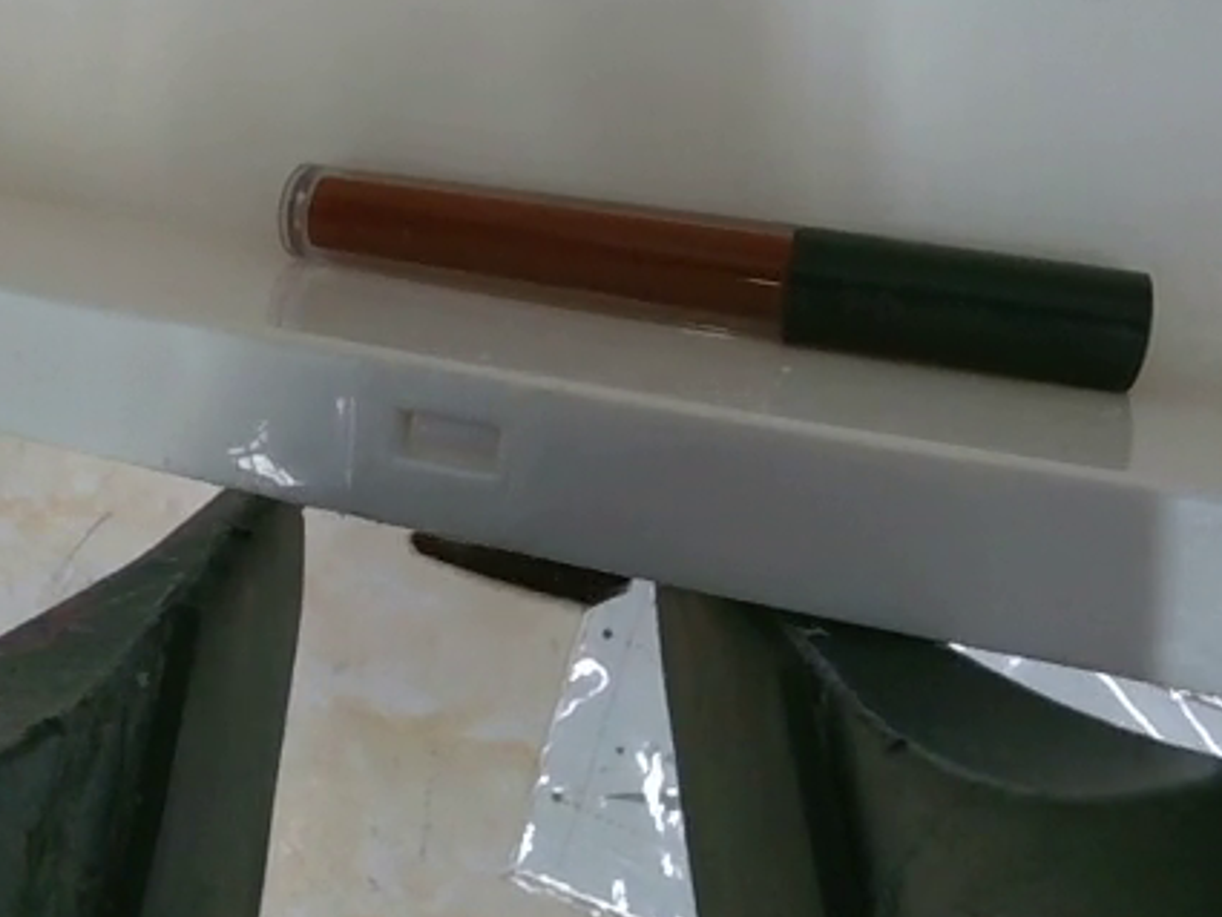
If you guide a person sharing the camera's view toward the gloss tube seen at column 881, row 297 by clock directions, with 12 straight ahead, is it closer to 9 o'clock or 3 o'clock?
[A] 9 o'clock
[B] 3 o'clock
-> [B]
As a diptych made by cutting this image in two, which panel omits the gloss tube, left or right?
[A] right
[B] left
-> [B]
